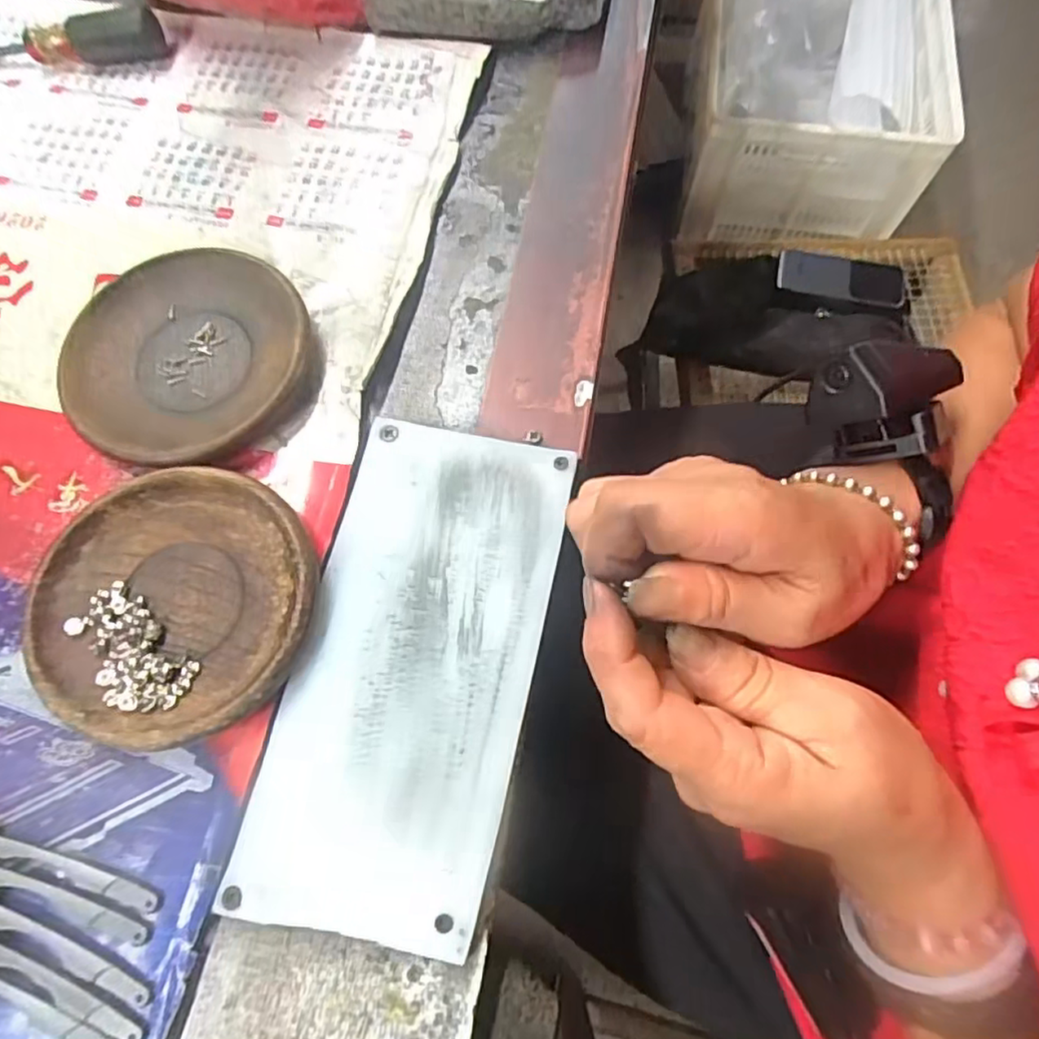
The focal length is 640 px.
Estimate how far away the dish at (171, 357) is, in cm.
30.3
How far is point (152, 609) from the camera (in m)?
0.252
